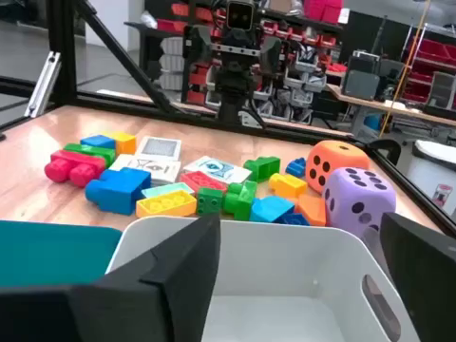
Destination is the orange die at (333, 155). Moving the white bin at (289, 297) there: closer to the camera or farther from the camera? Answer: farther
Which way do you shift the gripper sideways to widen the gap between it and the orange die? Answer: left
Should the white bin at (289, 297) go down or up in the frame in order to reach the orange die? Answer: up
